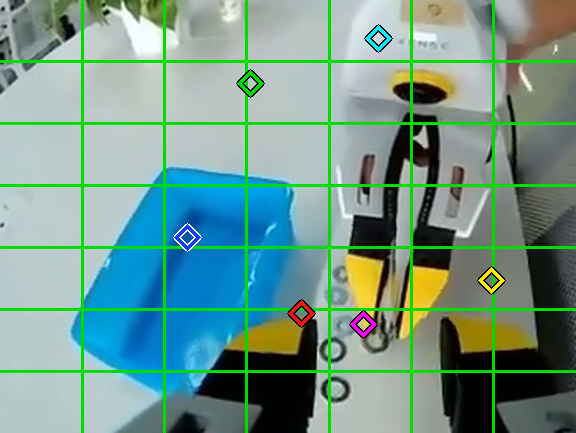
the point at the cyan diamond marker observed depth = 113 mm.
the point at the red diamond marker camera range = 246 mm.
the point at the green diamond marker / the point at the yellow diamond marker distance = 396 mm.
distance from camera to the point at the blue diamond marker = 303 mm.
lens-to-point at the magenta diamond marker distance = 187 mm.
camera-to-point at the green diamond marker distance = 467 mm.
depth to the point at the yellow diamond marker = 230 mm.
